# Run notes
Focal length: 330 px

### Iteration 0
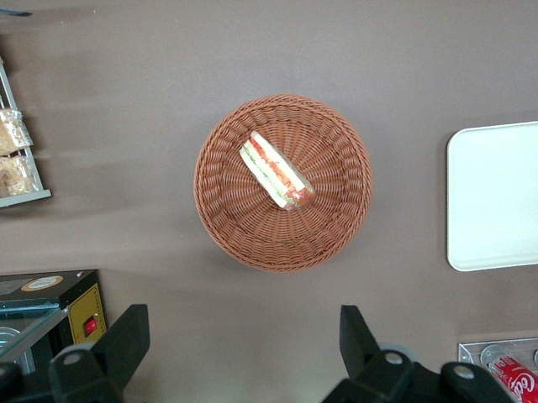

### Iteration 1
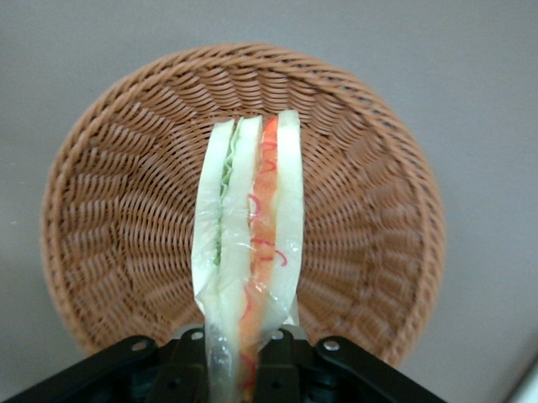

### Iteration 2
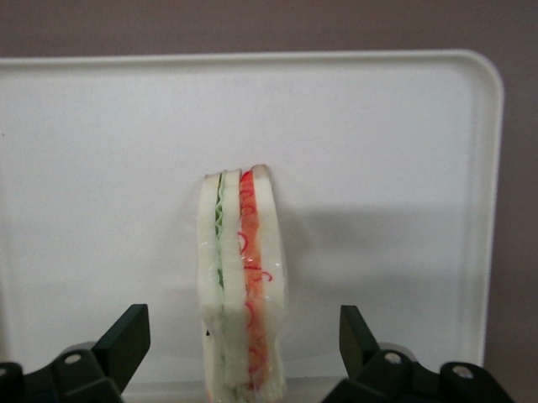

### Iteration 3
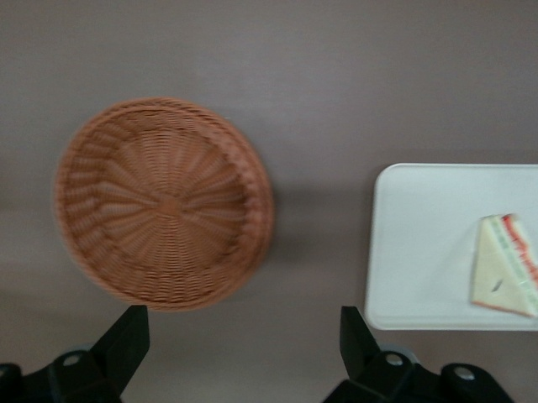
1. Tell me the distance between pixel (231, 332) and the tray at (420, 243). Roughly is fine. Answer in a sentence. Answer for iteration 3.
Between pixel (231, 332) and the tray at (420, 243), the distance is 0.33 meters.
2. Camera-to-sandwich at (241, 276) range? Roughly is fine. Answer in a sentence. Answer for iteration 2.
The sandwich at (241, 276) lies at roughly 0.18 meters from the camera.
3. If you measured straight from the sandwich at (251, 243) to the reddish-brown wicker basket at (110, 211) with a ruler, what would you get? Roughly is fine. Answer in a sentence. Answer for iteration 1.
The actual distance between the sandwich at (251, 243) and the reddish-brown wicker basket at (110, 211) is close to 0.19 meters.
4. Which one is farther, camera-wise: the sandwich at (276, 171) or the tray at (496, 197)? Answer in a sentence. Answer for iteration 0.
Comparing the tray at (496, 197) and the sandwich at (276, 171), the more distant object is the tray.
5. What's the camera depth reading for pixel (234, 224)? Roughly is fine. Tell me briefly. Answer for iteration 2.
In camera coordinates, pixel (234, 224) has a depth of 0.20 meters.
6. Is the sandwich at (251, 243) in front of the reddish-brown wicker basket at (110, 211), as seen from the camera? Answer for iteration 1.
yep
